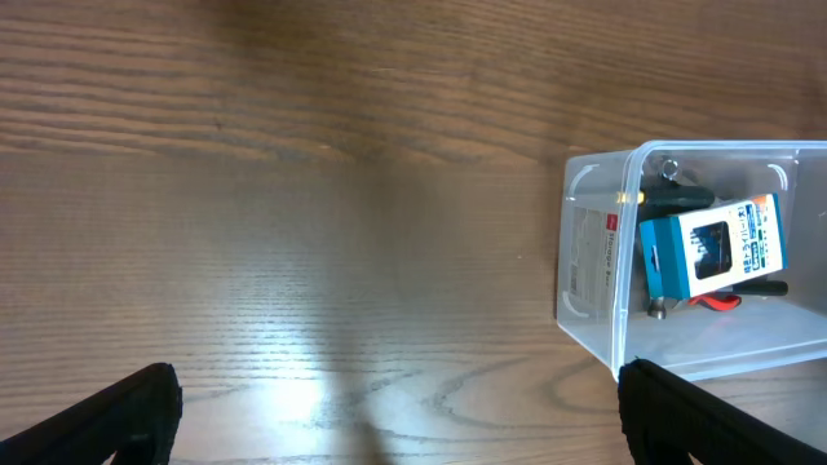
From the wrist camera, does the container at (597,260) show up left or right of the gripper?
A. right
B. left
A

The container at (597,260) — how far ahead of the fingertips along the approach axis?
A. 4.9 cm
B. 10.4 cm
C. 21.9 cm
C

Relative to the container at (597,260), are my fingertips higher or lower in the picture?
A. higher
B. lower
B

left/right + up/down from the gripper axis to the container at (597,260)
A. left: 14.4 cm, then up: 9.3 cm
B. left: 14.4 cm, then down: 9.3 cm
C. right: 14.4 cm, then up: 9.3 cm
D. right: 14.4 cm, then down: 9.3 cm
D

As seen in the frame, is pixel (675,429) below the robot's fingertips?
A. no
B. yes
B

